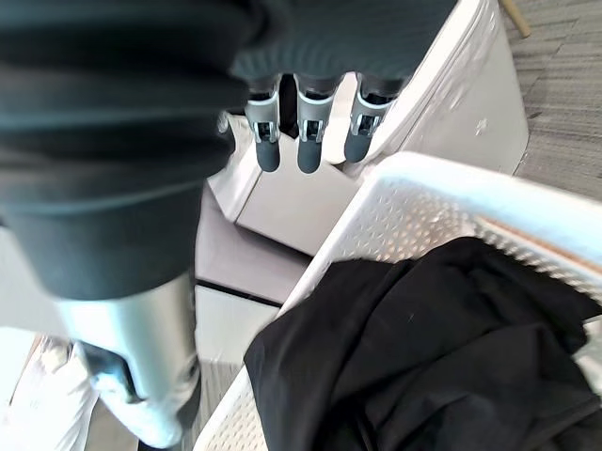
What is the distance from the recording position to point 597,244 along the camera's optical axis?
150 millimetres

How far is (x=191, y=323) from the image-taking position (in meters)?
0.112

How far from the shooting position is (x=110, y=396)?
4.32 inches

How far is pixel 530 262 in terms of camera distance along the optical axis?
0.199 m

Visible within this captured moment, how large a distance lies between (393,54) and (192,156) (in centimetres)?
5.5

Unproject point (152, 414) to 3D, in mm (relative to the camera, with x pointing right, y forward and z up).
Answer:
(-60, 120, -76)

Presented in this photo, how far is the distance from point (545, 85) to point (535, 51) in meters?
0.144

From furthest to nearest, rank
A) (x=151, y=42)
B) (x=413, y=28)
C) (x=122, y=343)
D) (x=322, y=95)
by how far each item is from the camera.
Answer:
(x=322, y=95) > (x=122, y=343) > (x=413, y=28) > (x=151, y=42)

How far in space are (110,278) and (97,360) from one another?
0.138 ft

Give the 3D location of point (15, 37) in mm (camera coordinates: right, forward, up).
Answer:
(-41, 40, 30)

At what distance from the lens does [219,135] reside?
64 mm

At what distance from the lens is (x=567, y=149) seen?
71.5 cm

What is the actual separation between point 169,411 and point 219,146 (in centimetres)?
11.9

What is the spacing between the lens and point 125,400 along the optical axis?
0.364 feet

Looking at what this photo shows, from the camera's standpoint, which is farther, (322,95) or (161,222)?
(322,95)

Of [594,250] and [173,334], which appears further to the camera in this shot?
[594,250]

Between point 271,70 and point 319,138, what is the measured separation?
11.7cm

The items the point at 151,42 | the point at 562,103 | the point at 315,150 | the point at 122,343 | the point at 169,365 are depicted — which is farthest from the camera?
the point at 562,103

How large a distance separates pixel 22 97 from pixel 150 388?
0.108 meters

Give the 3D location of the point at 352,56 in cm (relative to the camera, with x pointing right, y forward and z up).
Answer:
(1.4, 6.8, 4.3)

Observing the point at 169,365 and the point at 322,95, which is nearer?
the point at 169,365

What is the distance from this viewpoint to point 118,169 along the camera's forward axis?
0.175 feet

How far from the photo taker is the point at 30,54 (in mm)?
39
